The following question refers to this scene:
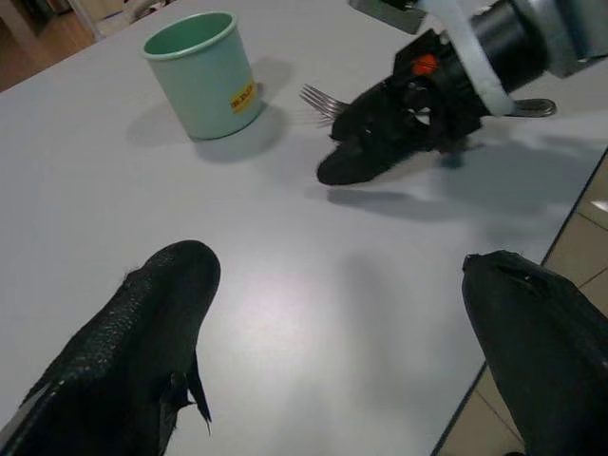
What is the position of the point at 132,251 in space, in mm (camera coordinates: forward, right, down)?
(270, -122, 14)

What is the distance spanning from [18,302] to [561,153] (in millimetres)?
375

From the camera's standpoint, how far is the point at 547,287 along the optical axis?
0.073 metres

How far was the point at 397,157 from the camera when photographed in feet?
0.774

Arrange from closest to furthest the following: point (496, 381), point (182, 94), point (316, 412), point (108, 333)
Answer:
point (108, 333), point (496, 381), point (316, 412), point (182, 94)

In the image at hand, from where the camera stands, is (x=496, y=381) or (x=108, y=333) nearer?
(x=108, y=333)

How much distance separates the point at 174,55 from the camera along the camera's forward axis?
274mm

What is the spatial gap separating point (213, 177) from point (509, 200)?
0.211 m

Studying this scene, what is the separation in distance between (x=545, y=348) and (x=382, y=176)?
0.679ft

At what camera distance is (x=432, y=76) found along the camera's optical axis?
0.682 feet

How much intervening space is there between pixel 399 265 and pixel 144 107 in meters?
0.330

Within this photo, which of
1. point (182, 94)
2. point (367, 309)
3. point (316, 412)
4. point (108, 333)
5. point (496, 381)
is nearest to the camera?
point (108, 333)

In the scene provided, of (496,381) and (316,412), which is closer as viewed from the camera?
(496,381)

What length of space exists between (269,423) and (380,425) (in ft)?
0.166

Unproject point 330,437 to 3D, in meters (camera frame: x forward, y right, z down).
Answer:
(0.171, 0.010, 0.091)

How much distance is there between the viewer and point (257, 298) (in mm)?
225

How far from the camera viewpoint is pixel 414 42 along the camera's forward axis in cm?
22.5

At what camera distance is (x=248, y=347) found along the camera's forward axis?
207 mm

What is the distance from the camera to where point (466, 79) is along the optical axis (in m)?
0.199

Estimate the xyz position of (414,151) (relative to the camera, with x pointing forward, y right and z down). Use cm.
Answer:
(23.4, 6.5, -4.9)

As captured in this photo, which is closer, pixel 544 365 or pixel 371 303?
pixel 544 365

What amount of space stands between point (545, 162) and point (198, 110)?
25.7cm

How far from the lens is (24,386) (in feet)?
0.718
